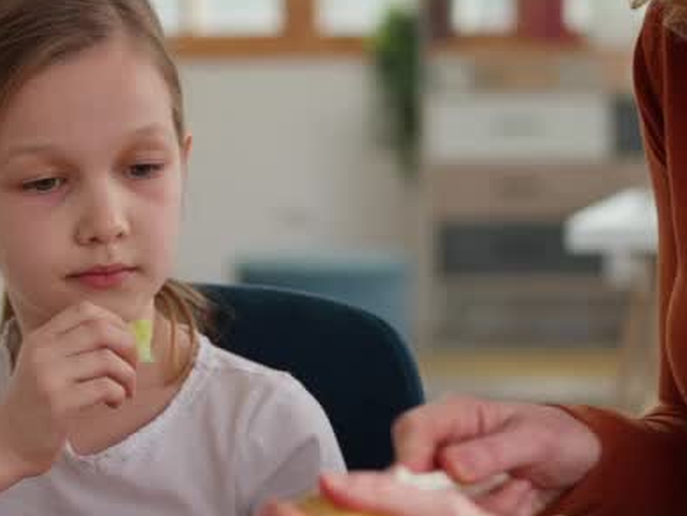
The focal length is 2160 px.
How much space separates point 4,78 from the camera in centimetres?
161

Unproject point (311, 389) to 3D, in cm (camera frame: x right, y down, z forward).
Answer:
(-2, 10, 171)

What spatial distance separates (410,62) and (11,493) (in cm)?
586

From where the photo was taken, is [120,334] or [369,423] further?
[369,423]

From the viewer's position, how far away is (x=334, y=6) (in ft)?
25.8

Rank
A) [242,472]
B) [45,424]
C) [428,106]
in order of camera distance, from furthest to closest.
[428,106]
[242,472]
[45,424]

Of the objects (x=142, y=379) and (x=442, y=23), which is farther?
(x=442, y=23)

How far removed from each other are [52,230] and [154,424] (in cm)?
18

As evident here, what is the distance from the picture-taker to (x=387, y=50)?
747cm

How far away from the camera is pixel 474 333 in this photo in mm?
7215

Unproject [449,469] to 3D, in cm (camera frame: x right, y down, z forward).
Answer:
(6, 12, 128)

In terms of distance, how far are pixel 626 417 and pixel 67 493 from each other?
442 mm

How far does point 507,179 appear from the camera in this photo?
23.0 ft

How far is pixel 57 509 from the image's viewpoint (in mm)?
1640

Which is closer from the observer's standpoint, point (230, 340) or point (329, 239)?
point (230, 340)

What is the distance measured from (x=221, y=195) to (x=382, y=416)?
20.0 feet

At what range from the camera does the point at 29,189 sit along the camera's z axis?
157 centimetres

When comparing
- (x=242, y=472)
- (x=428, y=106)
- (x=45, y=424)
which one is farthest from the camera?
(x=428, y=106)

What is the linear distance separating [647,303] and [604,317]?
5.47ft

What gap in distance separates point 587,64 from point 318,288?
1518 millimetres

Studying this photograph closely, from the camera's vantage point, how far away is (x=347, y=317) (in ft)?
5.60

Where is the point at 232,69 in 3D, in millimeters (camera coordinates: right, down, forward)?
(-396, -672, 7752)

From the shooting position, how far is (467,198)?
704 centimetres
